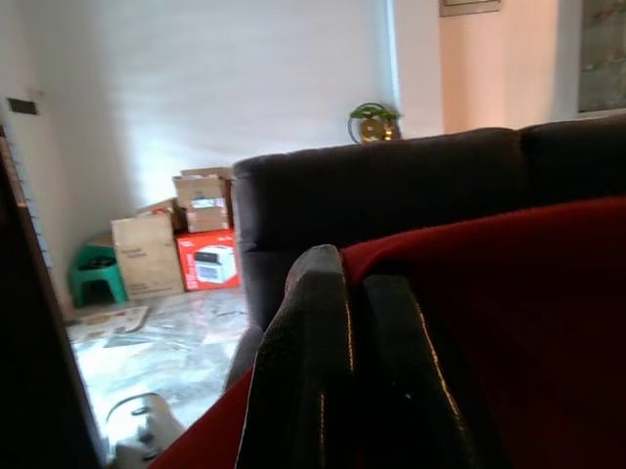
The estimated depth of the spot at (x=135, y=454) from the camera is 96.9 cm.
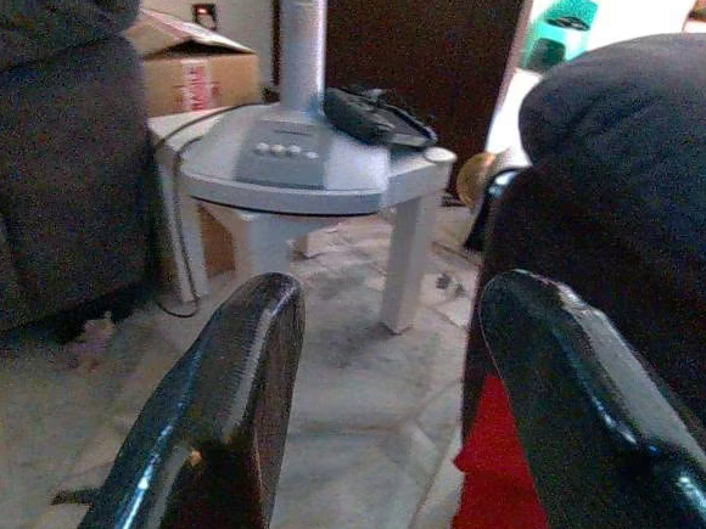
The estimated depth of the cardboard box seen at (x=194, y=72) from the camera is 79.5 cm.
